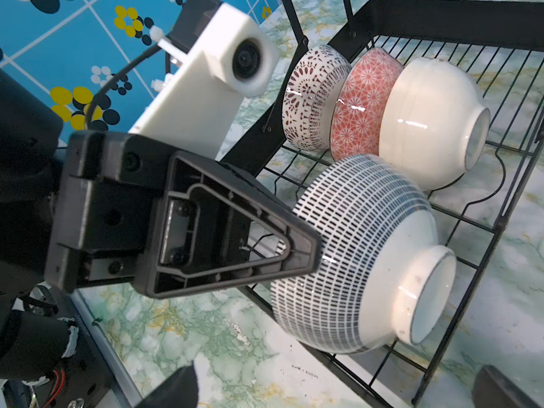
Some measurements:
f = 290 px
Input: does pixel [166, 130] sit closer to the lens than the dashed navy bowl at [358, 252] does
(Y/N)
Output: N
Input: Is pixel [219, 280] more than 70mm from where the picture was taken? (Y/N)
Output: Y
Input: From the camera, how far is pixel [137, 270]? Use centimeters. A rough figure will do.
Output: 16cm
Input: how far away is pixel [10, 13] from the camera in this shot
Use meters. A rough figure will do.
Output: 0.51m
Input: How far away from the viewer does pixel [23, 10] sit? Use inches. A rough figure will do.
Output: 20in
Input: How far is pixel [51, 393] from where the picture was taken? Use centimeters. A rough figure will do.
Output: 35cm
